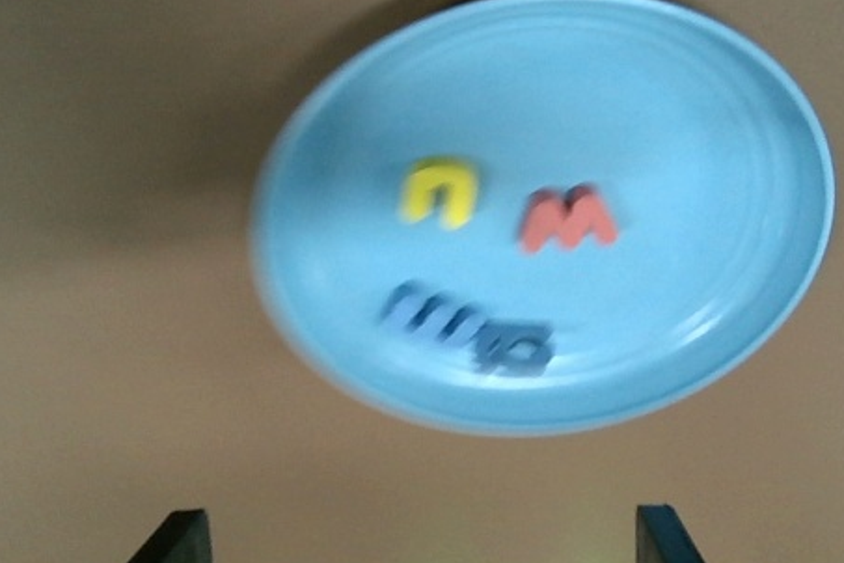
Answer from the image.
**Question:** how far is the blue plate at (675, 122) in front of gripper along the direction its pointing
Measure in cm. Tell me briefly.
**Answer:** 8.9cm from the fingertips.

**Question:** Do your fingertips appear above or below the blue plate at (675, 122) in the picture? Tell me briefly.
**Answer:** The fingertips appear below the blue plate at (675, 122) in the picture.

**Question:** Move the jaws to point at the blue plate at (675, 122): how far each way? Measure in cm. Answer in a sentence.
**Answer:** Move 7.9cm to the right and 9.5cm up.

